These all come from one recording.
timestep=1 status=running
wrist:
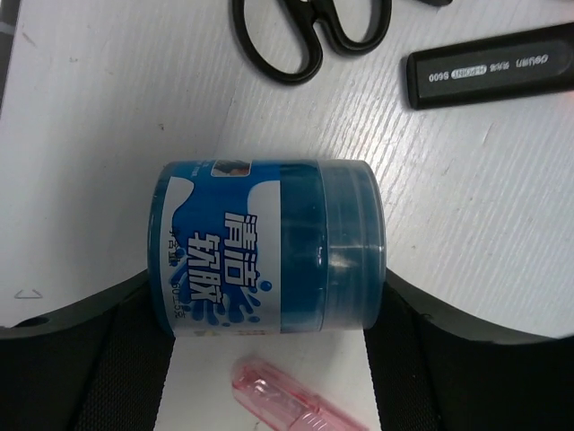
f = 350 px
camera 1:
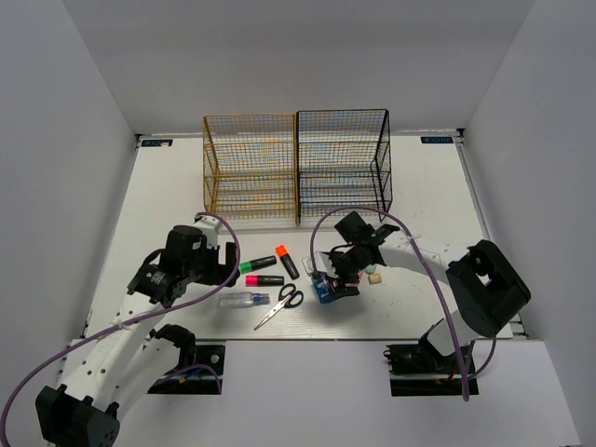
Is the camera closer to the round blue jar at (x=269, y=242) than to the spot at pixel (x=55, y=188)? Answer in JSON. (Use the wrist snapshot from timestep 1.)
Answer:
{"result": true}
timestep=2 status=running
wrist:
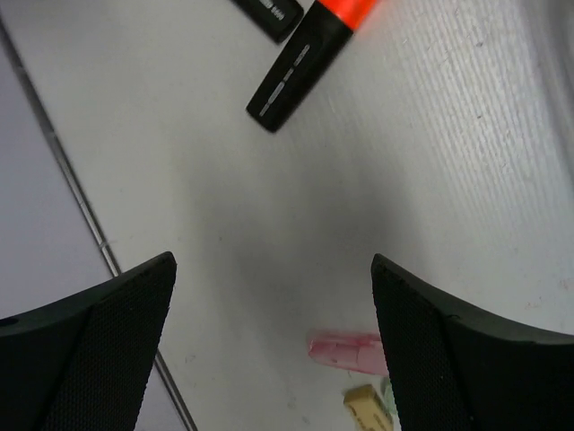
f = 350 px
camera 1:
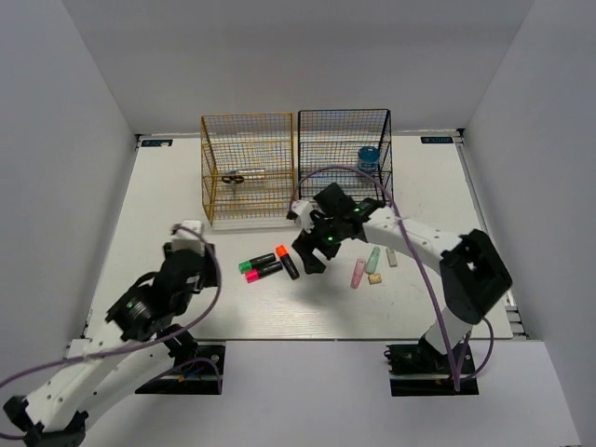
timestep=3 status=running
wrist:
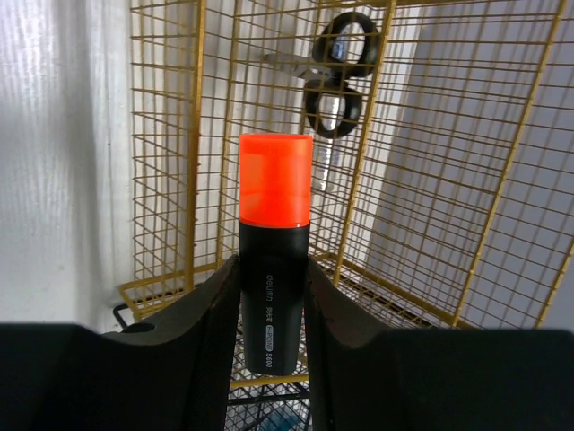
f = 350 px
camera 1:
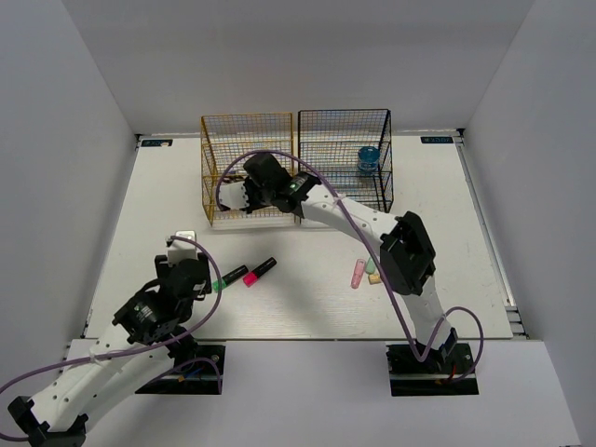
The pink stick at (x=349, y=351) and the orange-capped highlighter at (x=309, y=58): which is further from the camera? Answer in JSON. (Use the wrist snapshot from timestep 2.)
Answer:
{"result": "pink stick"}
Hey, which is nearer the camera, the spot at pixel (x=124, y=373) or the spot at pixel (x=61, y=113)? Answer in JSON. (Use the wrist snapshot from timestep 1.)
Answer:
{"result": "spot at pixel (x=124, y=373)"}
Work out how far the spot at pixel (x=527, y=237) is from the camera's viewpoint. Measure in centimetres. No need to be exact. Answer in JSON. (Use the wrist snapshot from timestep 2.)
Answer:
{"result_cm": 20}
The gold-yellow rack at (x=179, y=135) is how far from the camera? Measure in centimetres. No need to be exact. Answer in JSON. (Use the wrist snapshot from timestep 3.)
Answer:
{"result_cm": 27}
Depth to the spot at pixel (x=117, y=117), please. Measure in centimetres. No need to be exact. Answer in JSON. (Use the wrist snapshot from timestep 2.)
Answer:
{"result_cm": 25}
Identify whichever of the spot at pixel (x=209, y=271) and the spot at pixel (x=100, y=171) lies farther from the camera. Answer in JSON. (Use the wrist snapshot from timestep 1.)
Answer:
{"result": "spot at pixel (x=100, y=171)"}
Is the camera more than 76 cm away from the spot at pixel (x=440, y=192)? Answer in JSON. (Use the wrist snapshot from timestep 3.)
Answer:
{"result": false}
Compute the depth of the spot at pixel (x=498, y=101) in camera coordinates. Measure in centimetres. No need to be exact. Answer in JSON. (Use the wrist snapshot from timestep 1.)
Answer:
{"result_cm": 16}
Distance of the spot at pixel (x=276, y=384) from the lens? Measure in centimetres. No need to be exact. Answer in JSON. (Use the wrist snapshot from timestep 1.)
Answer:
{"result_cm": 17}
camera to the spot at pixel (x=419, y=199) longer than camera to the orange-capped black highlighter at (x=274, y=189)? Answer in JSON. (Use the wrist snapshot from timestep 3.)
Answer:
{"result": true}
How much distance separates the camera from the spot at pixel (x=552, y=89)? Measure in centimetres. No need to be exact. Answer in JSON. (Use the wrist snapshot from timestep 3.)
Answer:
{"result_cm": 37}
